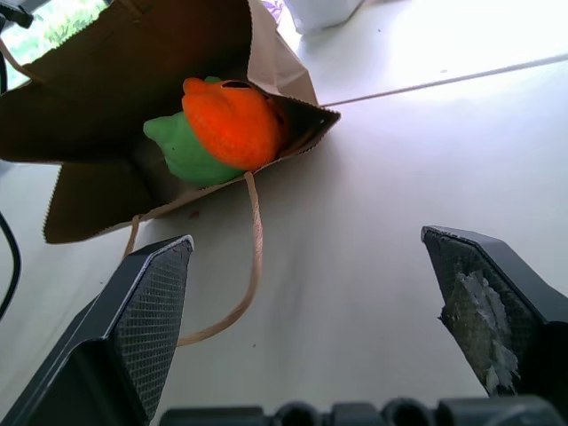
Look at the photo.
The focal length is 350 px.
pixel (28,370) or pixel (309,89) nearer to camera Answer: pixel (309,89)
Pixel (256,140) and pixel (74,118): which of them is farther from the lens? Answer: pixel (74,118)
distance camera pixel (319,193)
(in centimeters) No need to be exact. Answer: 26
